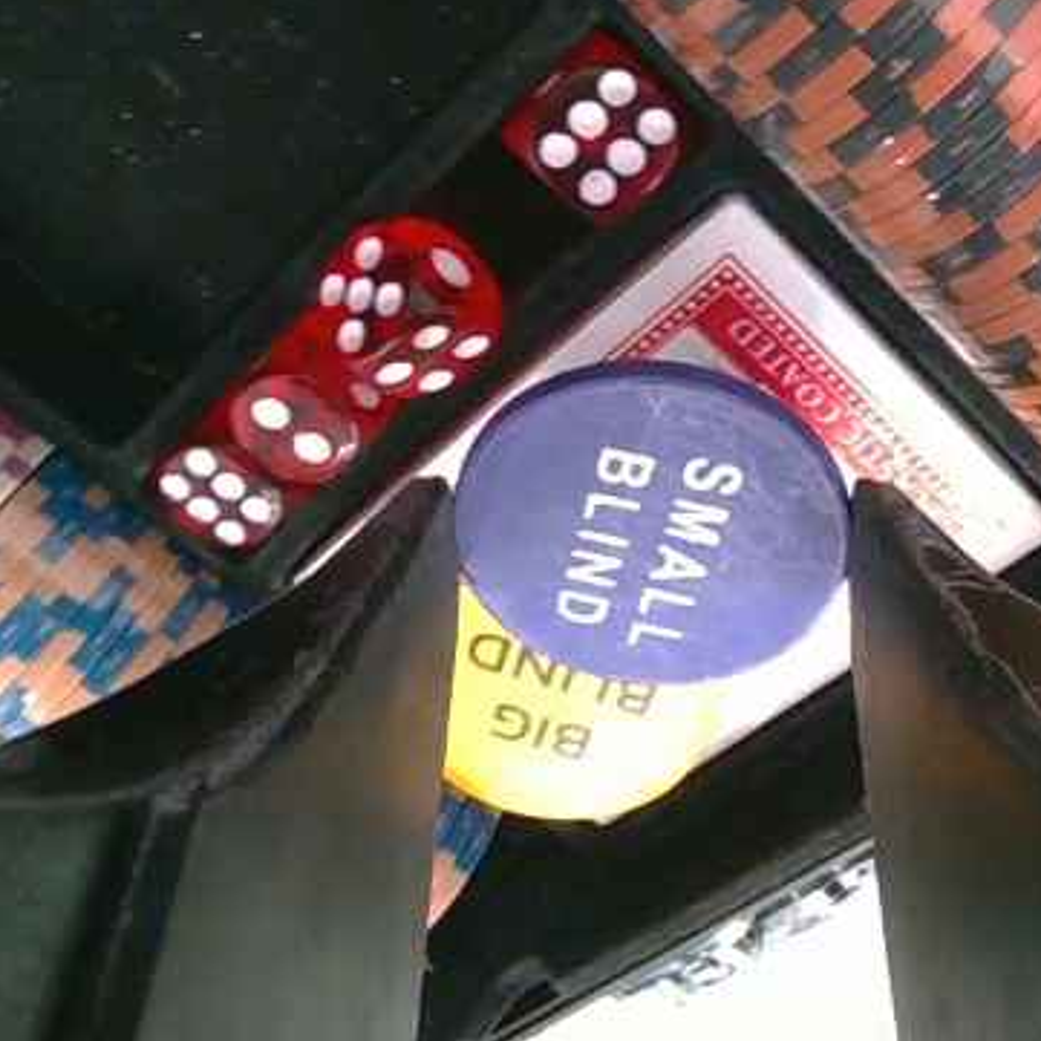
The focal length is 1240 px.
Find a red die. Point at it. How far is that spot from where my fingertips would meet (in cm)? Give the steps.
Where the fingertips would meet: pixel (656, 504), depth ~ 14.9 cm
Red die: pixel (217, 494), depth ~ 17.4 cm
Ahead = object depth - fingertip depth = 17.4 - 14.9 = 2.5 cm
Right of the fingertips ~ -6.2 cm
Down from the fingertips ~ 0.2 cm
Distance = sqrt(ahead**2 + right**2 + down**2) = sqrt(2.5**2 + (-6.2)**2 + 0.2**2) = 6.7 cm
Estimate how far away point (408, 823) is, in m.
0.106
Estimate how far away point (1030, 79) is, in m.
0.120
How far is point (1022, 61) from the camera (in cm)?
12.0
